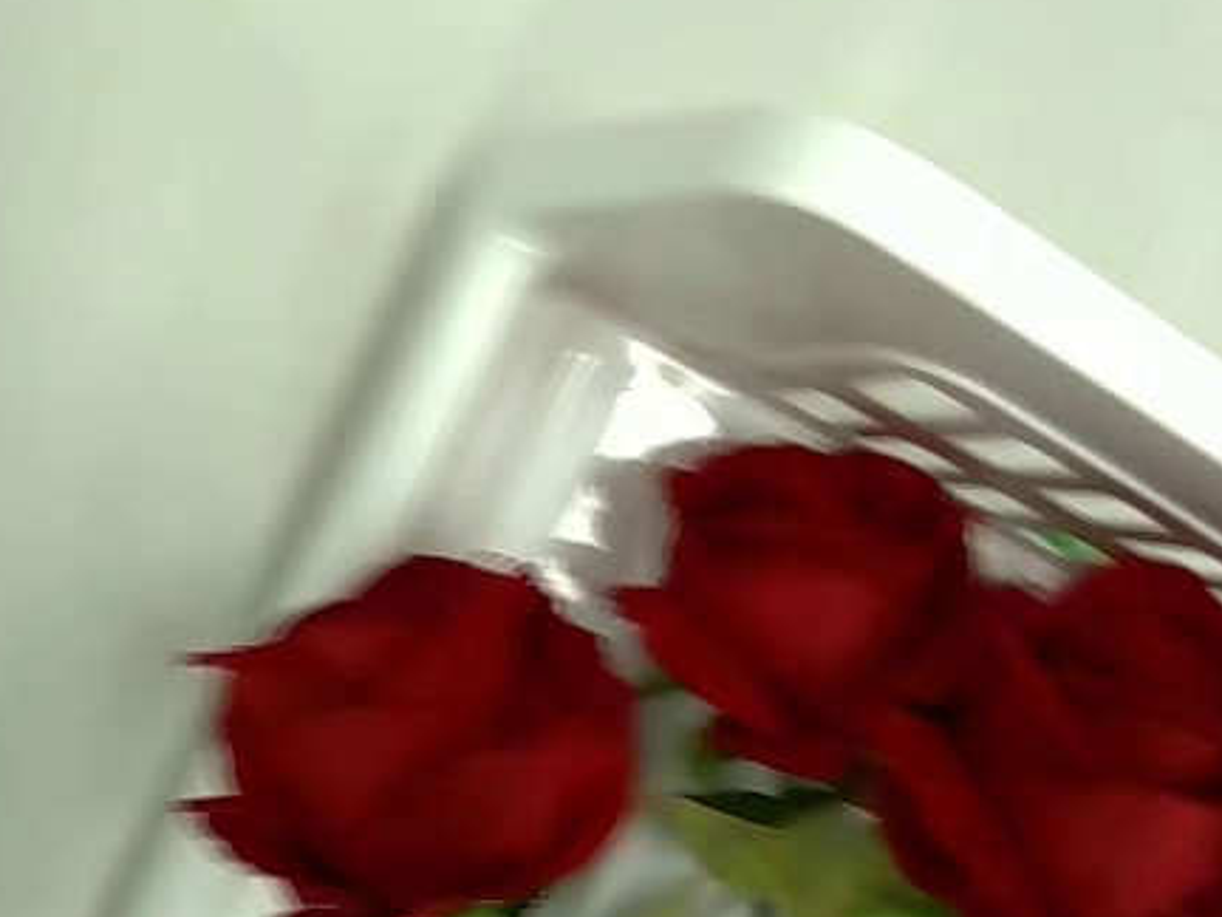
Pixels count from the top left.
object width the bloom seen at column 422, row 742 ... 7 centimetres
